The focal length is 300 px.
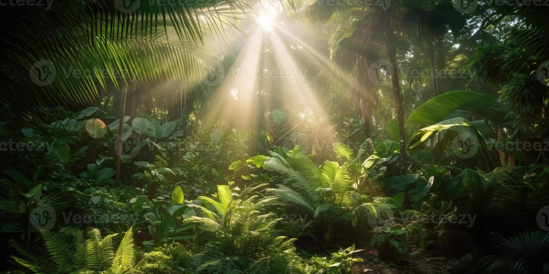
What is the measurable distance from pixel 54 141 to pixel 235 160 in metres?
4.39

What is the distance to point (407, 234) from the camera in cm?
448

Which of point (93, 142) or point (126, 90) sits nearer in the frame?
point (126, 90)

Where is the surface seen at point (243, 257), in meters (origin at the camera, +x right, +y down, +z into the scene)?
(-0.33, 1.29, 3.26)

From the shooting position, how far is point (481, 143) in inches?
175

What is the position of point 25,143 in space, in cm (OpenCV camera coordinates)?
(-365, 9, 445)

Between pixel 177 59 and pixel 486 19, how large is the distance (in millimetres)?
4253

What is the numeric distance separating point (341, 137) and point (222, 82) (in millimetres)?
4824

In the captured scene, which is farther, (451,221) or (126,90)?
(126,90)

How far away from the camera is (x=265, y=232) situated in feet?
11.4

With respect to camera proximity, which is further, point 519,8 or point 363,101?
point 363,101

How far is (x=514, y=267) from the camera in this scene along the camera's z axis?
2916 mm

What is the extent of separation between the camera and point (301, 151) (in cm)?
751

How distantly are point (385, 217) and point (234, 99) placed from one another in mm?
9004

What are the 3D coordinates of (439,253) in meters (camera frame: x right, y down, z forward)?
(2.19, 1.54, 4.02)

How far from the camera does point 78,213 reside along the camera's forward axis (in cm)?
425

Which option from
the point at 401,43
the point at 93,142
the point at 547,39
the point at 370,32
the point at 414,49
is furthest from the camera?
the point at 414,49

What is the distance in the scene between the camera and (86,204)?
4207 mm

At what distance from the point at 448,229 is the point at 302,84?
44.7 ft

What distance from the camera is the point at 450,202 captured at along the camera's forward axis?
13.8 feet

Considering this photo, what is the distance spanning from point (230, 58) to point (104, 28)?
10.3 meters

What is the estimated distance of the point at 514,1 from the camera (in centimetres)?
338

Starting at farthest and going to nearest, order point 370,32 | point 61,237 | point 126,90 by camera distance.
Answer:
point 370,32
point 126,90
point 61,237
